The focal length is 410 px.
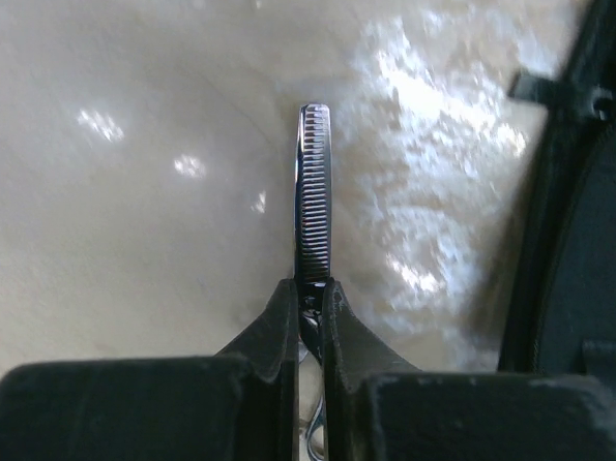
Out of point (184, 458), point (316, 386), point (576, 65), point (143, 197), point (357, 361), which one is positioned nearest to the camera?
point (184, 458)

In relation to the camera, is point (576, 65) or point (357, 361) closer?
point (357, 361)

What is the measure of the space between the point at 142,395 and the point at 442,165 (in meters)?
0.123

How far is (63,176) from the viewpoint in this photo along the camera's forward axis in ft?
0.467

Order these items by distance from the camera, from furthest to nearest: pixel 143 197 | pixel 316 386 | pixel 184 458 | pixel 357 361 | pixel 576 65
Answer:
pixel 316 386 → pixel 143 197 → pixel 576 65 → pixel 357 361 → pixel 184 458

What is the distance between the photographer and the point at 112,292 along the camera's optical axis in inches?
6.17

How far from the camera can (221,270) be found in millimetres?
152

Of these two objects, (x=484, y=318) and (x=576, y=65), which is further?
(x=484, y=318)

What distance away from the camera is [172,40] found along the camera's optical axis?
0.415 ft

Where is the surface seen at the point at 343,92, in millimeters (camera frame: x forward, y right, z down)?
(129, 11, -44)

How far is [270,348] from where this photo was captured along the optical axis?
0.084 meters

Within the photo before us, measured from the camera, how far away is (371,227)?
14.4cm

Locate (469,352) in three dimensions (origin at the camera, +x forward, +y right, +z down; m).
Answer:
(0.159, 0.064, 0.049)

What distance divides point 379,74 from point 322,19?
2.4 cm

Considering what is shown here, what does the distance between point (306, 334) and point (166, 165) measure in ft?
0.252

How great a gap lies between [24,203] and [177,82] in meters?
0.072

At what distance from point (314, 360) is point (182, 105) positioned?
0.106 m

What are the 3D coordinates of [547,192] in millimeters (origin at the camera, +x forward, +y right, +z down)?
(125, 75, -12)

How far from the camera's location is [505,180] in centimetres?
13.6

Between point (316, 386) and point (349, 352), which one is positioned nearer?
point (349, 352)

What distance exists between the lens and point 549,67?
0.406ft

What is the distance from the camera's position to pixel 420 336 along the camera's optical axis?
15.7 centimetres

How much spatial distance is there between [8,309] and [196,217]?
8.9 cm
